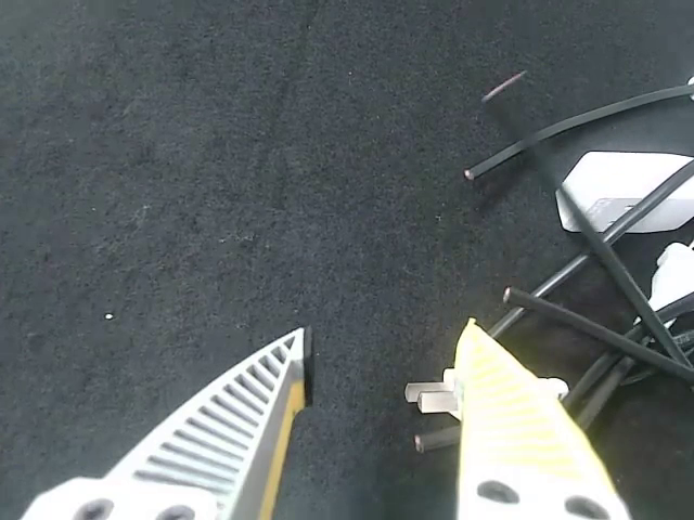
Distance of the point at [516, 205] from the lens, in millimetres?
206 millimetres

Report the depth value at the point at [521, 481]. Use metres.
0.077 metres

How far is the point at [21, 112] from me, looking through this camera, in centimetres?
22.7 centimetres

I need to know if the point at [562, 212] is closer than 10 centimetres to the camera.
no

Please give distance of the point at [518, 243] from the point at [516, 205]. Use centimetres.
1.8 centimetres

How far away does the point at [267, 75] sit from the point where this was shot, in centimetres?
23.7 centimetres

